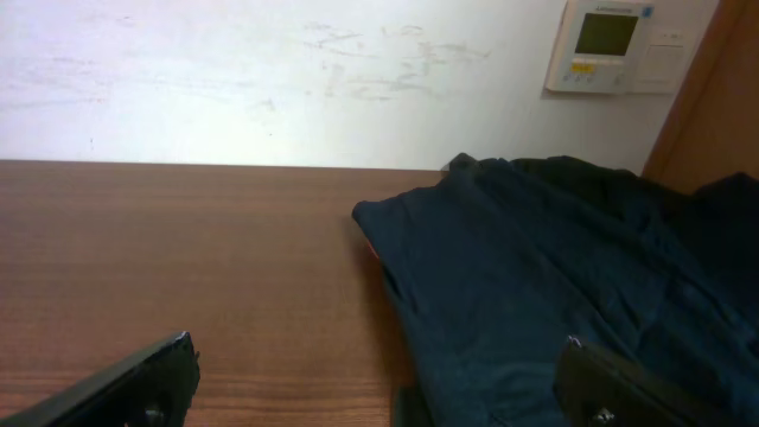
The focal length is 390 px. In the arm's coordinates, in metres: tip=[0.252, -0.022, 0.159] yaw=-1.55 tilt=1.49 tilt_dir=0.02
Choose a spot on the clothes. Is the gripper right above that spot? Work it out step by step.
Clothes: pixel (535, 285)
Where the gripper would land: below the image
Gap right in the image ≈ 0.148 m
Gap up in the image ≈ 0.202 m
Image right, in the arm's axes = (cos(yaw), sin(yaw)) = (cos(-1.55), sin(-1.55)) = (0.021, -1.000)
Image up, in the arm's axes = (-sin(yaw), cos(yaw)) = (1.000, 0.021)
Move = gap right * image right + gap up * image up = 0.148 * (0.021, -1.000) + 0.202 * (1.000, 0.021) = (0.205, -0.144) m
Goal = tip + move = (0.252, -0.022) + (0.205, -0.144) = (0.457, -0.166) m
Distance to move = sqrt(0.205^2 + (-0.144)^2) = 0.251 m
Lined up (within 0.02 m)? 0.251 >= 0.02, so no
